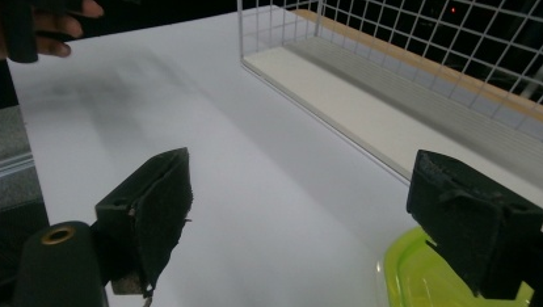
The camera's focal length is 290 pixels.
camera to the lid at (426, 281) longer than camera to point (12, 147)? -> no
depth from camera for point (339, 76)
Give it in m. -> about 0.386 metres
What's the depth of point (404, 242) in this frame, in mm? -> about 221 millimetres
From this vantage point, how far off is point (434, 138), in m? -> about 0.298 metres
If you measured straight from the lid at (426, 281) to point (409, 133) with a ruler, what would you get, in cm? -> about 15.6 centimetres
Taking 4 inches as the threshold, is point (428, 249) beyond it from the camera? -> yes
